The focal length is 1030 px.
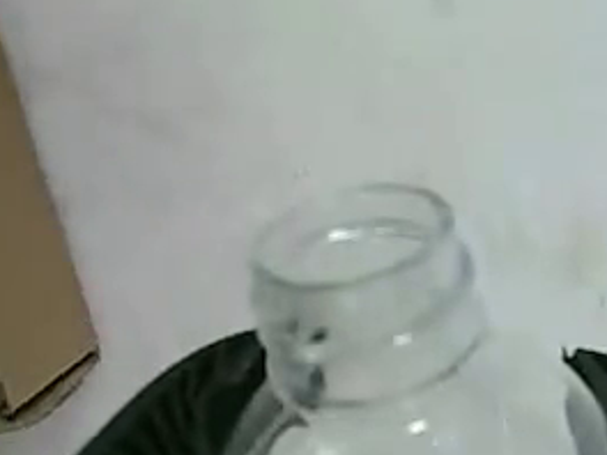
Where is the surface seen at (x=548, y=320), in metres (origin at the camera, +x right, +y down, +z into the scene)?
(0.059, 0.022, 0.243)

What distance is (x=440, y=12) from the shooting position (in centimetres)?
24.2

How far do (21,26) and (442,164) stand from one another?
107mm

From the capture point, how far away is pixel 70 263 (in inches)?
10.55

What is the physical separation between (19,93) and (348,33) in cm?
8.2

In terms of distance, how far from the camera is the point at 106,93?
0.858 feet

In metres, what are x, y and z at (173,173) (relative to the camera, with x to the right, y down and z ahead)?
(-0.031, -0.013, 0.260)

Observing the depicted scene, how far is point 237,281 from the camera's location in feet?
0.86

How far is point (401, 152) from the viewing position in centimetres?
24.7

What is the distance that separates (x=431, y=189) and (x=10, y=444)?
0.419 feet

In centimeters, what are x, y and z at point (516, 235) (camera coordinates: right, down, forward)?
(5.0, 0.2, 24.3)

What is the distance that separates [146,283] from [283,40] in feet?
0.23

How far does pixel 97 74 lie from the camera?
0.26 metres

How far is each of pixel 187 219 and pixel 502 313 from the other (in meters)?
0.08

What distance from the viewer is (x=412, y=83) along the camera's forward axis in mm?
245

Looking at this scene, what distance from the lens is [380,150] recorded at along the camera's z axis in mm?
249

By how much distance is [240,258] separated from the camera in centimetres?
26.0

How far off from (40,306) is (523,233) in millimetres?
114
